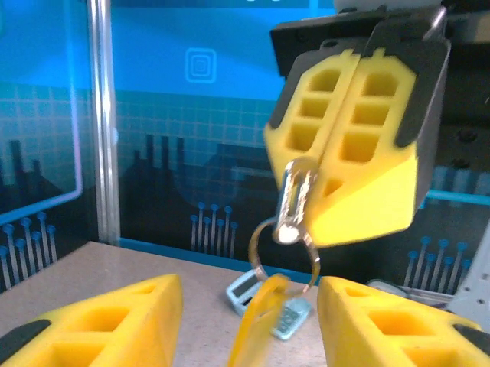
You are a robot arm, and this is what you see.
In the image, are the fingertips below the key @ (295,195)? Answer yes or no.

Yes

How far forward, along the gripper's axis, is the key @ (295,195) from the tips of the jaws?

0.006 meters

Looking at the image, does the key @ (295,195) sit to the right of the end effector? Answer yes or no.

Yes

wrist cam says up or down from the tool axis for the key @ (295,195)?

Up

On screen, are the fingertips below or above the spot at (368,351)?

Above

